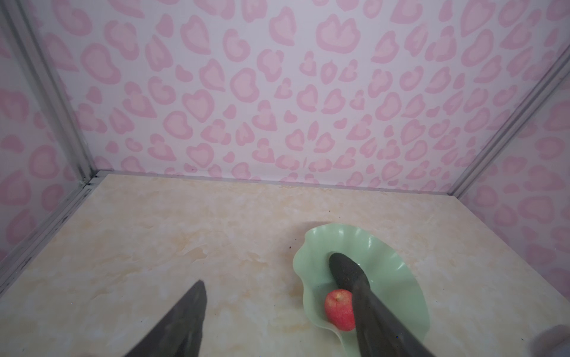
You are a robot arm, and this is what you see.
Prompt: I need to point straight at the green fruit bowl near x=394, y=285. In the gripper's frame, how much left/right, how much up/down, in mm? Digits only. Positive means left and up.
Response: (-223, -248)

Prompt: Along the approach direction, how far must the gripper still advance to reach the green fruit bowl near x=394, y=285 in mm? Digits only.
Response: 186

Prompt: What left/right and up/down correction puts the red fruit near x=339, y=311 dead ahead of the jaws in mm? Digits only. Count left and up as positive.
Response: (-98, -226)

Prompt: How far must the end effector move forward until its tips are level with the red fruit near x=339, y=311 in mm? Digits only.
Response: 129

